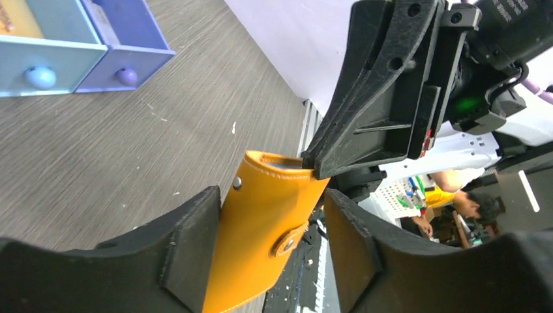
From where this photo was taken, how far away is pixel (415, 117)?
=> 18.3 cm.
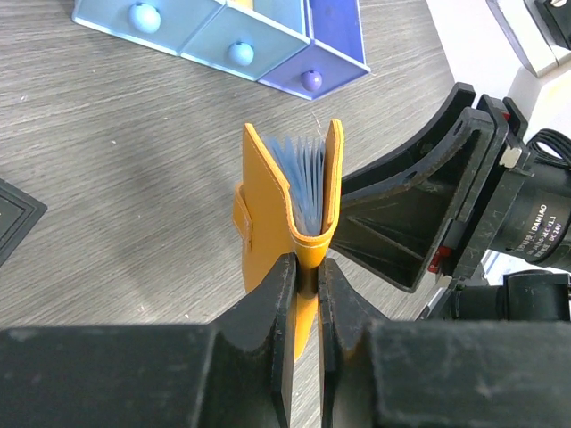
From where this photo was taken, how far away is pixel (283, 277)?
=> 11.4 cm.
